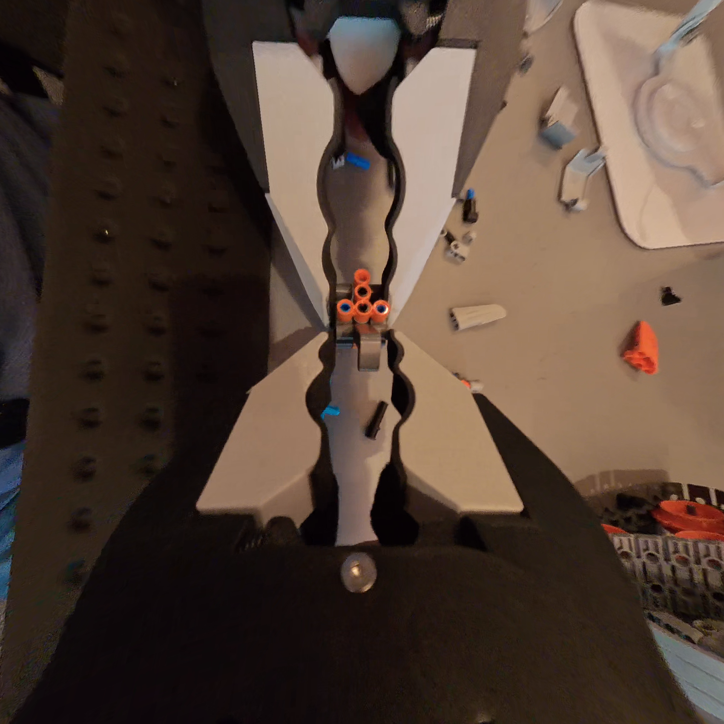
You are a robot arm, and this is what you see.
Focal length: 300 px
Q1. Which is at less depth: the spot at column 233, row 28 or the spot at column 375, row 543?
A1. the spot at column 233, row 28

Q2. Which is at less depth: the spot at column 708, row 671 or the spot at column 512, row 200?
A2. the spot at column 708, row 671

Q3. Which is at less depth: the spot at column 326, row 447 or the spot at column 319, row 204?
A3. the spot at column 326, row 447

